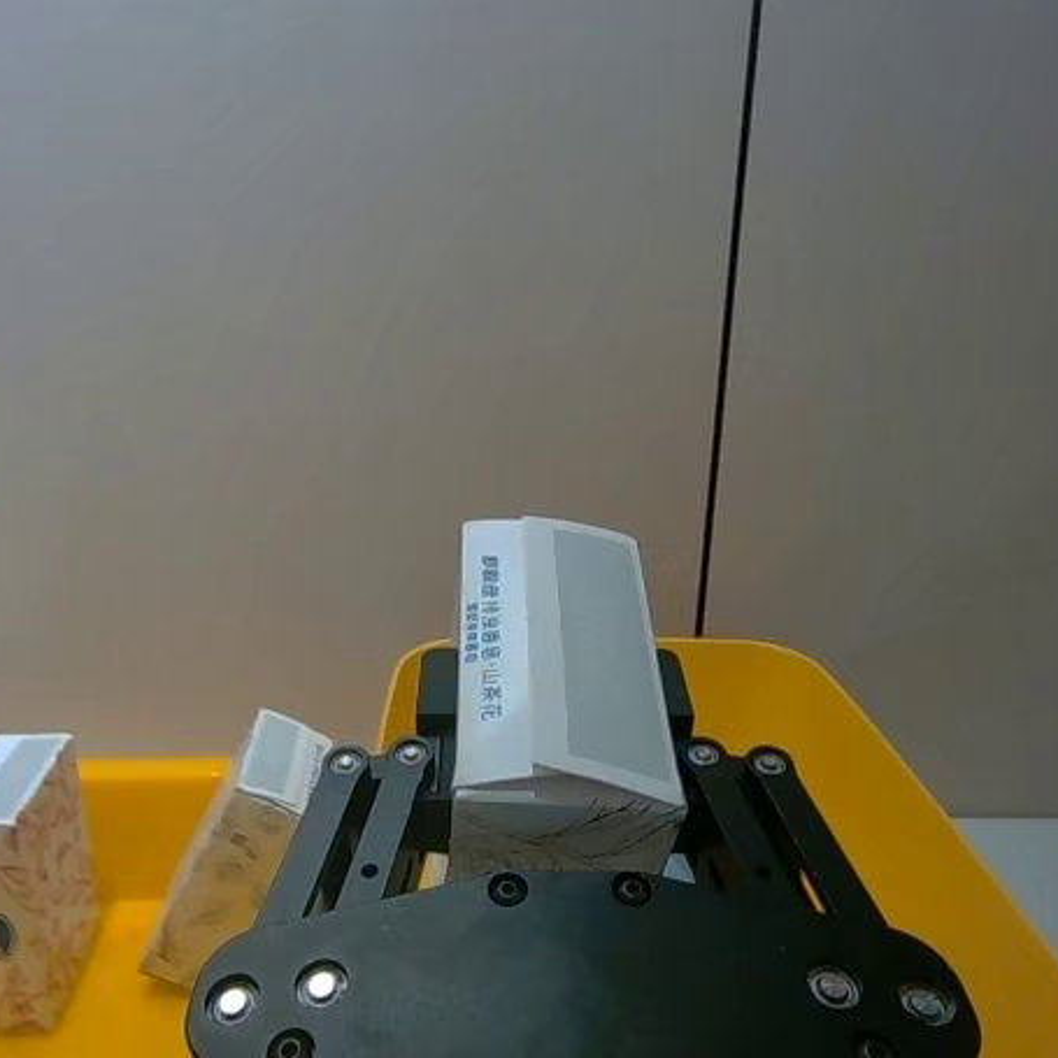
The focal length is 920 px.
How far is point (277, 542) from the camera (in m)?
0.459
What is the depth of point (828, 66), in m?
0.392
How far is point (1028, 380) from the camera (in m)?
0.436
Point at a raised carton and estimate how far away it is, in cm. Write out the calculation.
Pixel: (559, 682)
Endpoints: (459, 696), (663, 696)
Apparent size = 663 - 459 = 204 px
Real size ≈ 3.3 cm
Distance = focal length · real size / apparent size = 920 · 3.3 / 204 = 14.9 cm
